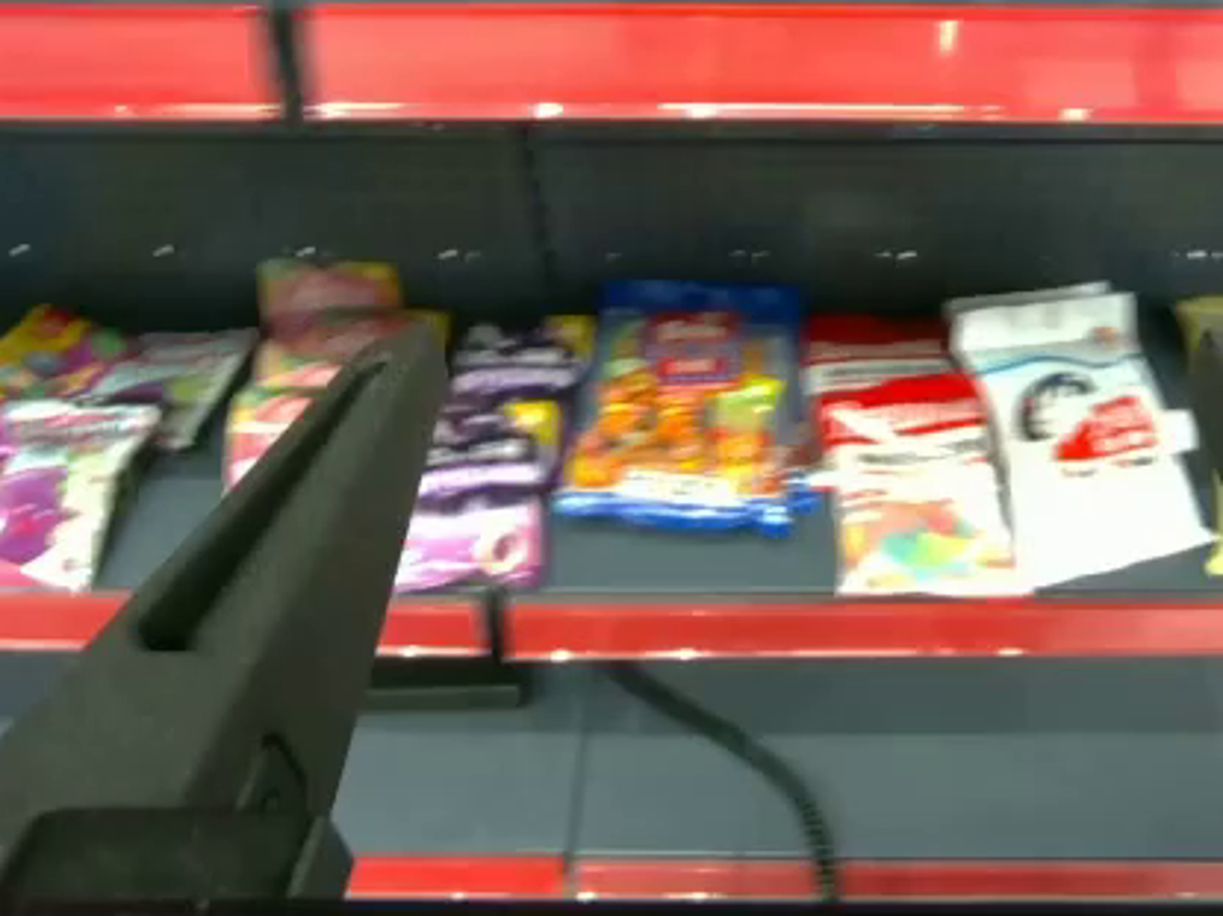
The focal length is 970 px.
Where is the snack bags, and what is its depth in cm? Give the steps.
Location: (691, 402)
Edge pixels: (587, 400), (802, 412)
Size in pixels = sqrt((802 - 587)^2 + (412 - 400)^2) = 215 px
True size ≈ 15.8 cm
Depth = focal length * true size / size in pixels = 970 * 15.8 / 215 = 71.3 cm
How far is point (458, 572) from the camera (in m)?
0.630
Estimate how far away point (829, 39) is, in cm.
34.2
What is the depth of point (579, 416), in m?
0.713
